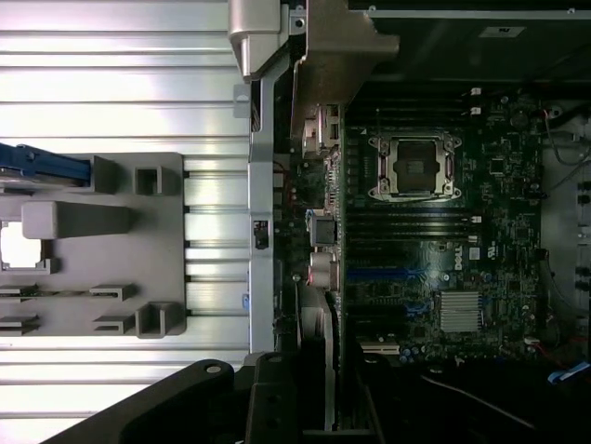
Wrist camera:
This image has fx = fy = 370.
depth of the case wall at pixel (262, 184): 0.25 m
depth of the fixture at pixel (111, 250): 0.41 m
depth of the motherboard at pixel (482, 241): 0.40 m
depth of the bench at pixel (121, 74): 0.41 m
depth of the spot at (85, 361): 0.42 m
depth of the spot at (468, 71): 0.37 m
